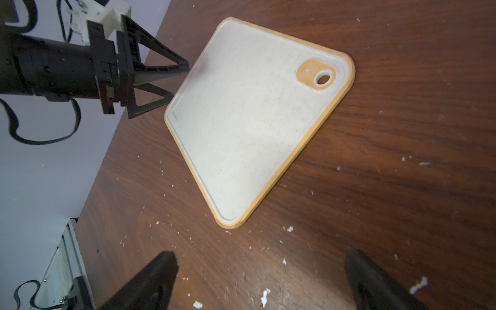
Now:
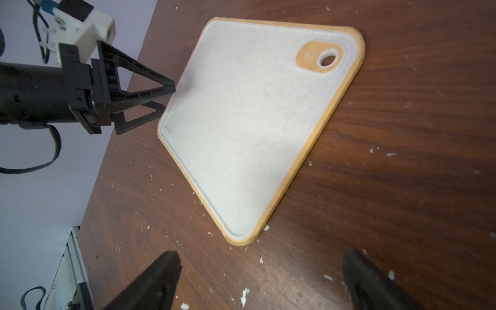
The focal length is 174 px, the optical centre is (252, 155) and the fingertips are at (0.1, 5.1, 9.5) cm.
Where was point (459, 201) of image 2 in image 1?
[494, 212]
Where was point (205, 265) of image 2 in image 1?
[222, 264]
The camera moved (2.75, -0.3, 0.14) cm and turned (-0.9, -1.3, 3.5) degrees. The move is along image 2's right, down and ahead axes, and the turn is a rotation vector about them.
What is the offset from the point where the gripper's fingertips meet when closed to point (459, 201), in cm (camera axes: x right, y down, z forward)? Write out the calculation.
Same point in image 1: (494, 212)
Lens distortion: small
Without the rotation = (494, 212) rotated by (0.9, 1.3, -3.5) degrees = (508, 195)
Disparity in x = 508 − 459 = 49 px
Pixels from centre = 508 − 252 = 256 px
Depth = (focal length × move right − pixels from centre × move ahead) ÷ disparity = (174 × 2.75 − 256 × 0.14) ÷ 49 = (478.5 − 35.84) ÷ 49 = 442.66 ÷ 49 = 9.0 cm
Right of the camera ≈ 10.7 cm
Down from the camera ≈ 2.2 cm
Offset = (right, down, depth) − fingertips = (10.7, 2.2, 9.0) − (0.1, 5.1, 9.5) = (10.6, -2.9, -0.5) cm
Between the fingers? no
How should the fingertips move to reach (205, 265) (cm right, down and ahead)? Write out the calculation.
Same point in image 1: (222, 264)
Lens distortion: small
Without the rotation = (222, 264) rotated by (0.9, 1.3, -3.5) degrees = (233, 261)
Disparity in x = 233 − 205 = 28 px
Pixels from centre = 233 − 252 = -19 px
Depth = (focal length × move right − pixels from centre × move ahead) ÷ disparity = (174 × 2.75 − (-19) × 0.14) ÷ 28 = (478.5 − (-2.66)) ÷ 28 = 481.16 ÷ 28 = 17.2 cm
Right of the camera ≈ -4.7 cm
Down from the camera ≈ 10.2 cm
Offset = (right, down, depth) − fingertips = (-4.7, 10.2, 17.2) − (0.1, 5.1, 9.5) = (-4.8, 5.1, 7.7) cm
Between the fingers? no
